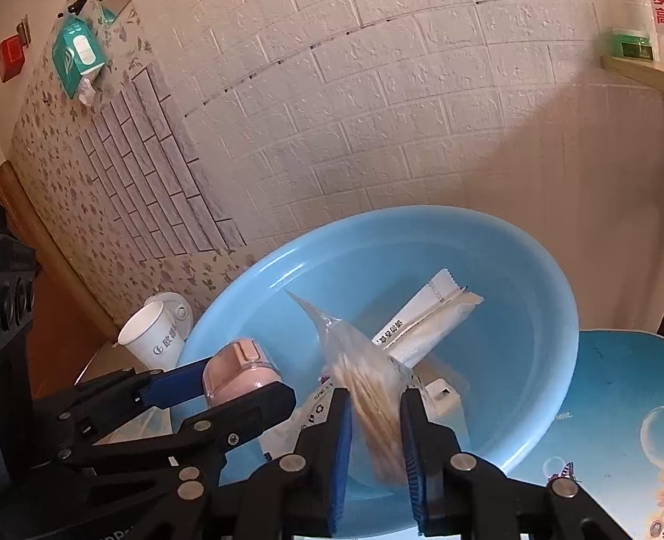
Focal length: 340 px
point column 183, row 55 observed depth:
616 mm
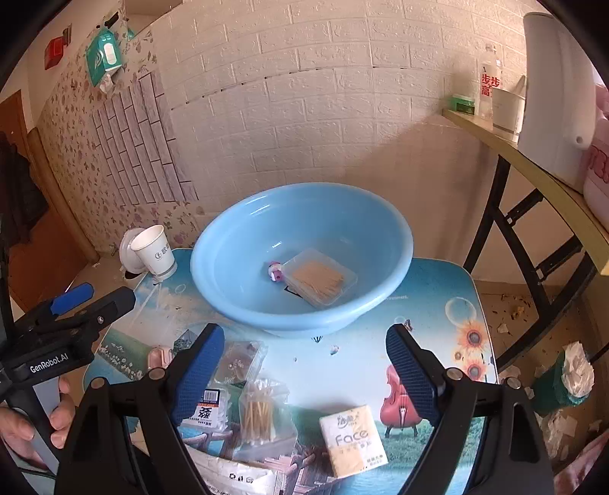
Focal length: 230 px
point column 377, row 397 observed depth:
201 mm
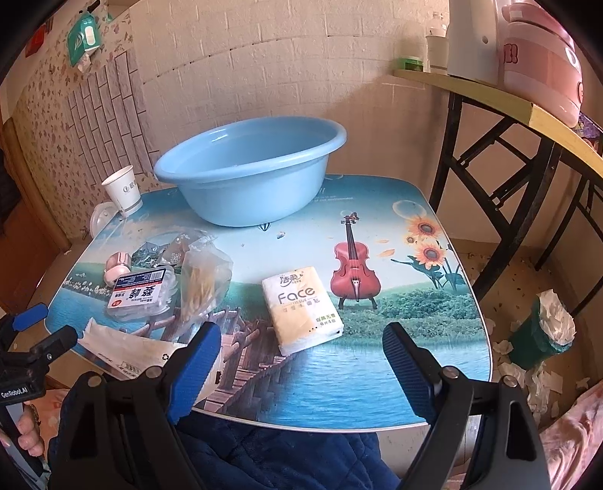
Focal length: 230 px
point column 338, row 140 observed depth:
232 mm
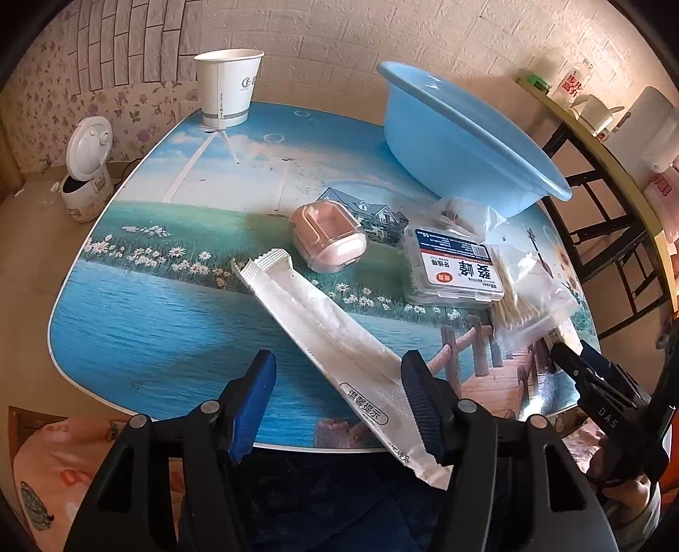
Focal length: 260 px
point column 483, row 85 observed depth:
482 mm
